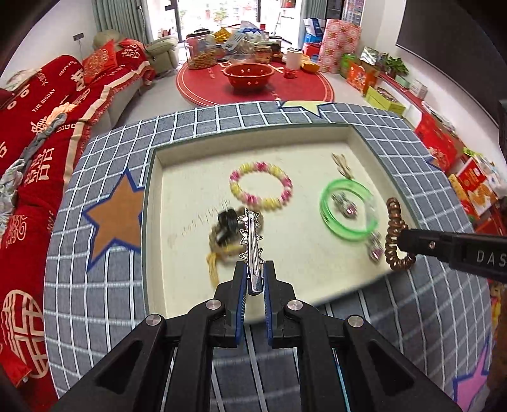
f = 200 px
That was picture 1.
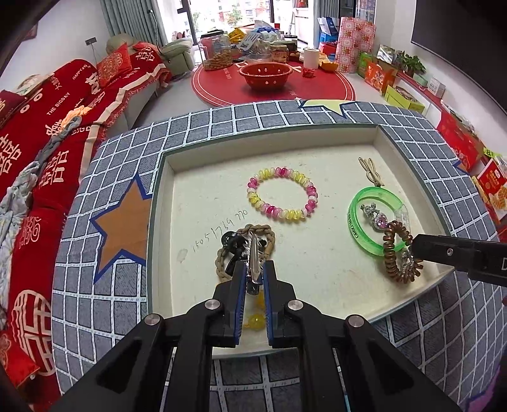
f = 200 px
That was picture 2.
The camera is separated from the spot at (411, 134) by 10.0 inches.
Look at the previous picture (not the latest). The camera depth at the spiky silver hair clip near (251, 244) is 5.4 inches.
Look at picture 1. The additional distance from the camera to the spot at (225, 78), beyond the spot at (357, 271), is 19.0 inches.
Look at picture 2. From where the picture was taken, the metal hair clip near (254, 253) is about 5.3 inches away.
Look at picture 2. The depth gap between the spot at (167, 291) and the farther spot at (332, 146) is 3.1 inches.
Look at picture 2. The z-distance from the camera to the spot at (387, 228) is 5.6 inches.
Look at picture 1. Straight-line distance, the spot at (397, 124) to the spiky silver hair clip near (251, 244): 18.0 inches.
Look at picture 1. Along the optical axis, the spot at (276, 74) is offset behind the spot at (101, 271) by 20.1 inches.
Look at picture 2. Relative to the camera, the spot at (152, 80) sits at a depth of 48.1 inches.
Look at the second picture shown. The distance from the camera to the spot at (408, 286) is 5.5 inches.
